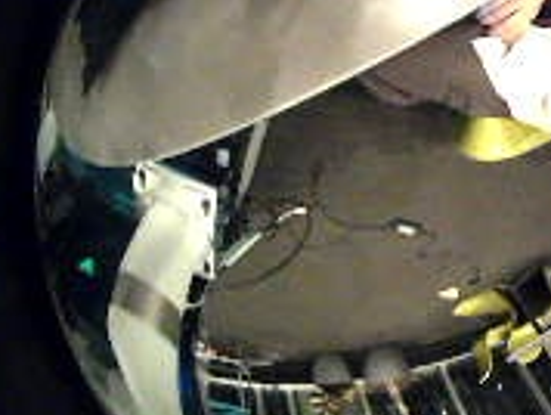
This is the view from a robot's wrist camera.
### farther from camera: the spot at pixel 537,360 or the spot at pixel 527,326?
[A] the spot at pixel 527,326 [B] the spot at pixel 537,360
[B]

### How much distance separates the camera from the spot at pixel 506,289?
[A] 2.7 feet [B] 5.1 feet
[B]

### How far are the spot at pixel 527,326 and the spot at pixel 434,351 from each other?
[A] 9.8 feet [B] 4.6 feet [C] 6.7 feet
[B]

### Along the viewing direction, how far away is the spot at pixel 434,351?
[A] 13.9 feet [B] 8.5 feet
[B]

### How much distance separates the camera from the spot at pixel 484,125?
[A] 0.3 feet [B] 0.6 feet [C] 1.4 feet
[C]

